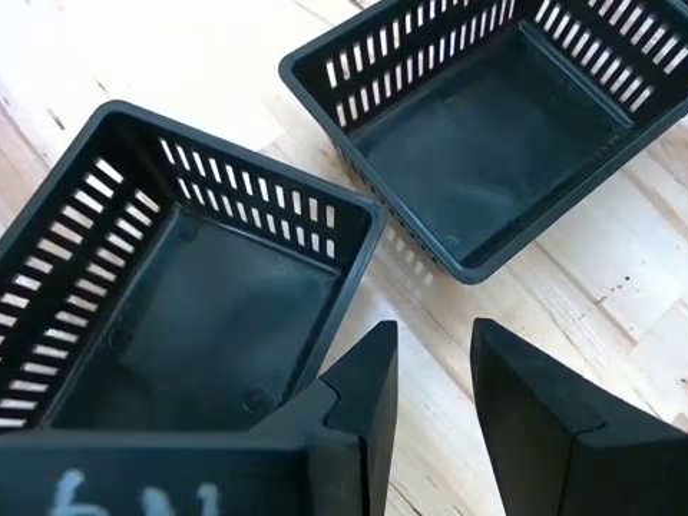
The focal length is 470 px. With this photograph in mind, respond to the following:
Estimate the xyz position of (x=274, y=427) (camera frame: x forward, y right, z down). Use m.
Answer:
(0.060, -0.009, 0.022)

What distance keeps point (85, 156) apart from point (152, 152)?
2.6cm

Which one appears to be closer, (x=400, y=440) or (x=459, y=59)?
(x=400, y=440)

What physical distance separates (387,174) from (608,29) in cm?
13.2

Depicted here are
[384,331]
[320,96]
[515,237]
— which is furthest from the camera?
[320,96]

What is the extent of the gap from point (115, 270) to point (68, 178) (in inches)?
1.90

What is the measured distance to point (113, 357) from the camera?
212mm

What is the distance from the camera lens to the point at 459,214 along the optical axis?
226 mm

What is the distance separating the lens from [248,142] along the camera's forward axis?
0.799 feet

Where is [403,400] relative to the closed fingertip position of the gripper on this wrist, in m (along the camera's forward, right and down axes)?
(0.089, 0.004, 0.041)

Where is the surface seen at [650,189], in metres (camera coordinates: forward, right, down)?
(0.226, 0.159, -0.036)

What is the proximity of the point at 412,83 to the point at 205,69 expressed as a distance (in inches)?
4.33

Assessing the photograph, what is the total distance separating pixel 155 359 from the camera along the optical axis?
0.21 meters

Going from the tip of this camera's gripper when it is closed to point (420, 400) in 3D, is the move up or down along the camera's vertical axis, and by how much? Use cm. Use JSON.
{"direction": "down", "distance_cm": 4.1}

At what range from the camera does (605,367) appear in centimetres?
19.6

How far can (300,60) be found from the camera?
0.19 metres

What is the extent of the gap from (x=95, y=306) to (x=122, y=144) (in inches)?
2.81

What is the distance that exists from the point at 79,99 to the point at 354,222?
0.16m

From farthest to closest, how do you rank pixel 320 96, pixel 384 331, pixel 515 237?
pixel 320 96, pixel 515 237, pixel 384 331

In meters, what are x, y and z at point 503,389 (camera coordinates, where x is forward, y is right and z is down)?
(0.078, 0.028, 0.023)

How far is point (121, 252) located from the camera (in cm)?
21.3

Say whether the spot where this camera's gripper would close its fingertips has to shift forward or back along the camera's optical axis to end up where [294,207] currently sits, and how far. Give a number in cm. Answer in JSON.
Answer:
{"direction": "forward", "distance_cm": 8.5}

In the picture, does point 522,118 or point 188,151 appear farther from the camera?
point 522,118

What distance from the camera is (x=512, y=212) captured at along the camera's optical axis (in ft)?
0.73

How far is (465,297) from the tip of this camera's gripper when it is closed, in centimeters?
11.0

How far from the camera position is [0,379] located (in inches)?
7.18

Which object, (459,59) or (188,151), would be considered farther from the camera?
(459,59)
